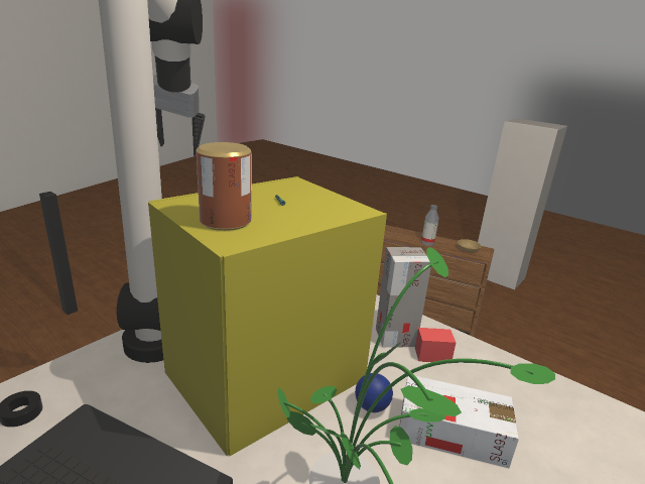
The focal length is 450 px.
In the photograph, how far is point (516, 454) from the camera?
737mm

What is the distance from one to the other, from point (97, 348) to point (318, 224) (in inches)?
22.05

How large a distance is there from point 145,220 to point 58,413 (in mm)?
351

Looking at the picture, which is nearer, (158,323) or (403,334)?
(158,323)

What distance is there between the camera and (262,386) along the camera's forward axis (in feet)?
2.27

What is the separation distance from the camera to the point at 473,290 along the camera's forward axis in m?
1.99

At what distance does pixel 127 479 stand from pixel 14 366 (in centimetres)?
178.9

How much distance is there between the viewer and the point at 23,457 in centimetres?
66.1

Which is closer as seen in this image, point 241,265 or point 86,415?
point 241,265

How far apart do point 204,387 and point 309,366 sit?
171mm

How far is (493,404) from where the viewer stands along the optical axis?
29.35 inches

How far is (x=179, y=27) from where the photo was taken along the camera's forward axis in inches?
31.05

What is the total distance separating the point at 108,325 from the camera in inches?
92.57

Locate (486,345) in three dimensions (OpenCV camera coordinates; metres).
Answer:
(0.364, 0.229, 1.004)

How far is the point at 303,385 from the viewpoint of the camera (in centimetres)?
75.8

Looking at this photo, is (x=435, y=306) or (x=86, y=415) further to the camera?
(x=435, y=306)

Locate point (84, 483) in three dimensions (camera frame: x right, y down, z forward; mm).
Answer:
(-331, 335, 628)

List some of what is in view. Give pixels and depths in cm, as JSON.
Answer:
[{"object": "box", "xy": [411, 300], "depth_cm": 93.1}, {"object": "ball", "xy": [374, 392], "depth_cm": 76.7}, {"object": "can", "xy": [224, 186], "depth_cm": 60.5}]
